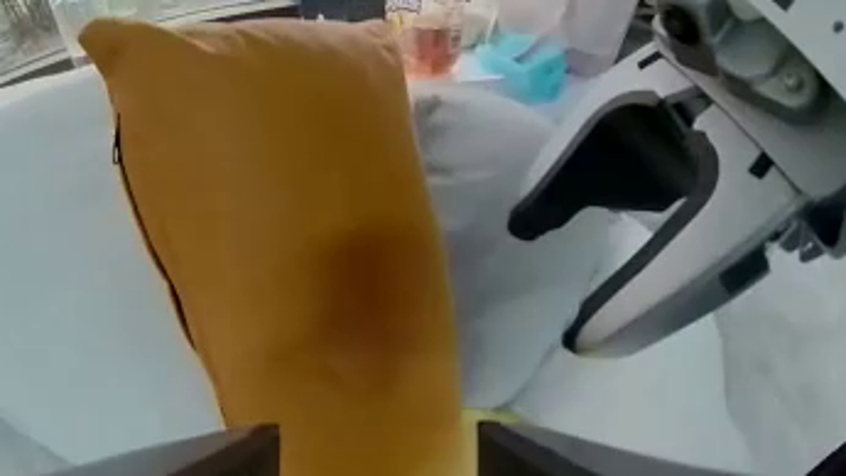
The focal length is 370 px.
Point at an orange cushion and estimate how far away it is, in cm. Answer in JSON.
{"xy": [270, 165], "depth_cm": 18.0}
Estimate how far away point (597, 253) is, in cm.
37.0
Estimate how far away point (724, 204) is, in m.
0.089
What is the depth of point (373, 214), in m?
0.212
